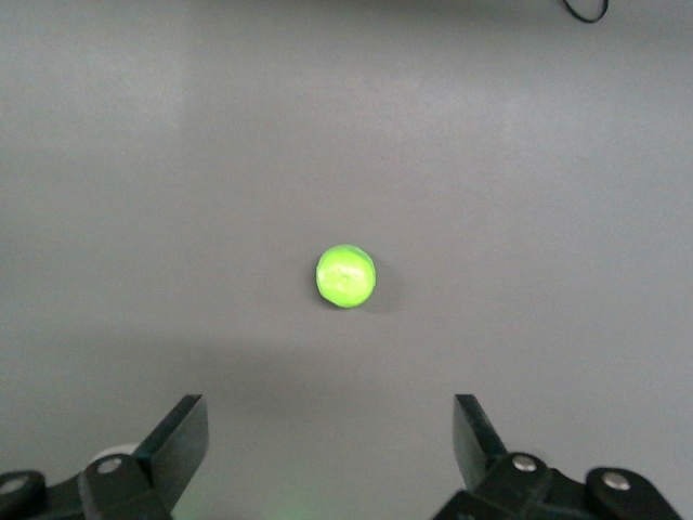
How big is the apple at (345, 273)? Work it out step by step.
True span ≈ 7.6 cm
Opposite edges: (345, 245), (345, 308)
Span in pixels = 308 − 245 = 63 px
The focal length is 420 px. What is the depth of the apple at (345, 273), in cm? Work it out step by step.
Distance = focal length × true span ÷ span in pixels = 420 × 7.6 ÷ 63 = 50.7 cm
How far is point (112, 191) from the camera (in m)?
0.553
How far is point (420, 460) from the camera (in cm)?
59.1
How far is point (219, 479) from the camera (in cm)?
59.9
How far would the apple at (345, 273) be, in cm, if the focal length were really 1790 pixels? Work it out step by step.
Distance = focal length × true span ÷ span in pixels = 1790 × 7.6 ÷ 63 = 215.9 cm
